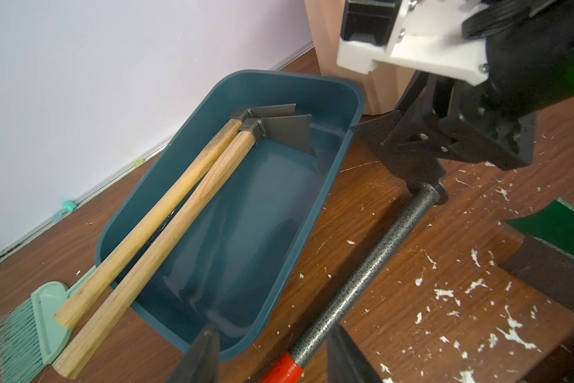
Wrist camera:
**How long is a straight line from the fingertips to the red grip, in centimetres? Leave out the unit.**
15.8

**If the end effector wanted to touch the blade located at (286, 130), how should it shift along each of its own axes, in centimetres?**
2.6 right / 0.7 up / 30.2 forward

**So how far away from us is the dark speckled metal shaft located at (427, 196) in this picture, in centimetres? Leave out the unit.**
25.5

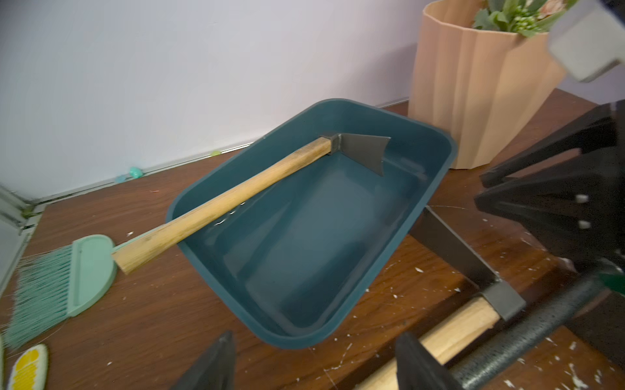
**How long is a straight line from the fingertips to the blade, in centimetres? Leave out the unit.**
33.1

